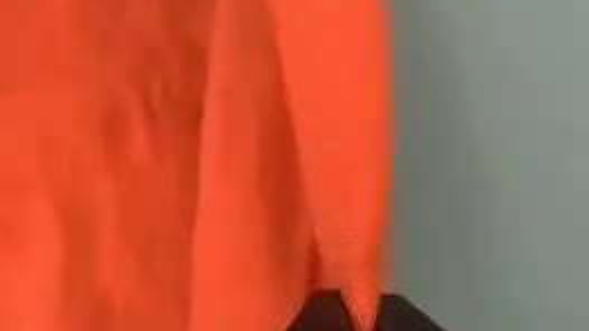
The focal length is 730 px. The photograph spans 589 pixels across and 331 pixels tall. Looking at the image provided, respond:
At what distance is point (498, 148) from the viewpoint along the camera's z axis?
0.212m

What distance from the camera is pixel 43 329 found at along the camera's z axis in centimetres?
18.2

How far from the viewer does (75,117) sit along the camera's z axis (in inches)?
7.89

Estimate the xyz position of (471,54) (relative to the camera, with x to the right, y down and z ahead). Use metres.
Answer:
(0.054, -0.033, 0.223)

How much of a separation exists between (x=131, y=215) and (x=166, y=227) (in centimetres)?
1.0

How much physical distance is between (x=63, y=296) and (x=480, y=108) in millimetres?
129

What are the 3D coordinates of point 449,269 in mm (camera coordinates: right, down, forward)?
(43, 29, 203)

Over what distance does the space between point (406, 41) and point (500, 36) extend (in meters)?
0.028

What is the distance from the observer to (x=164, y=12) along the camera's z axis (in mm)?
205

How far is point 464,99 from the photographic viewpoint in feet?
0.716

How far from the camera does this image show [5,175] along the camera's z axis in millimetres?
197

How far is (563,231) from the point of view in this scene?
0.664 ft

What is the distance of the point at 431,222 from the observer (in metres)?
0.208

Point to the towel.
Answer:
(142, 110)

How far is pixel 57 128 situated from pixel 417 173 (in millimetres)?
103
